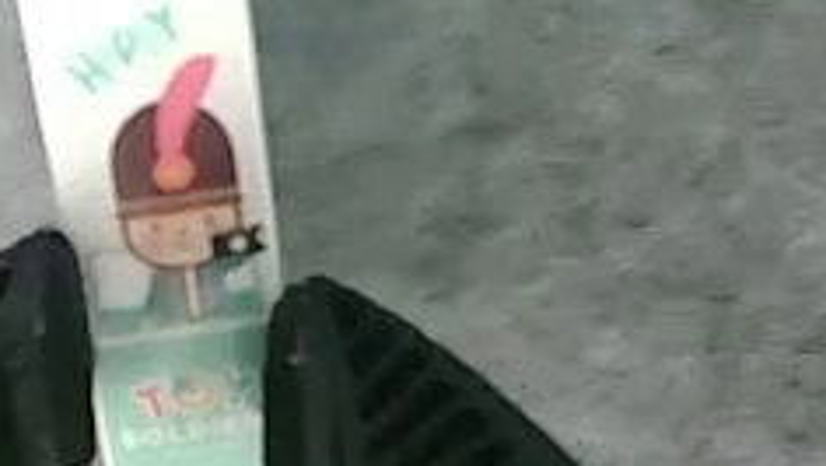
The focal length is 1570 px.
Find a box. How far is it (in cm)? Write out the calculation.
Pixel: (120, 19)
Endpoints: (45, 146), (260, 113)
Size in the image = √((260 − 45)² + (146 − 113)²) = 218 px
Actual size ≈ 1.6 cm
Depth = focal length × actual size ÷ size in the image = 1570 × 1.6 ÷ 218 = 11.5 cm
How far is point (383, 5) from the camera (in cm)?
12.9
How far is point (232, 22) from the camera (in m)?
0.111
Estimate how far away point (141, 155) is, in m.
0.115
